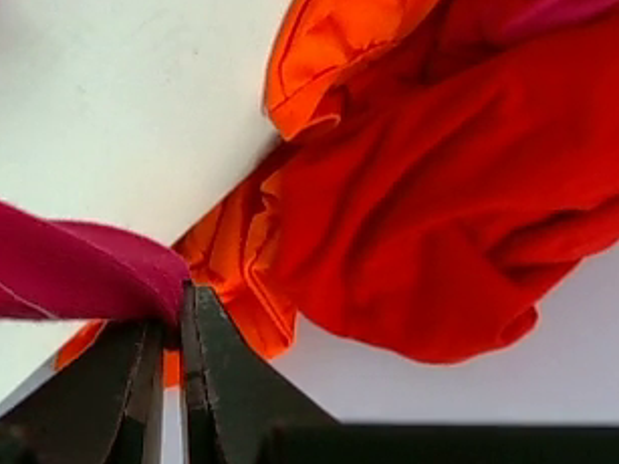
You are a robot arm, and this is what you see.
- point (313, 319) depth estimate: 427 mm.
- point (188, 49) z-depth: 272 mm.
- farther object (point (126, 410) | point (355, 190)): Point (355, 190).
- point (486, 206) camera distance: 356 mm.
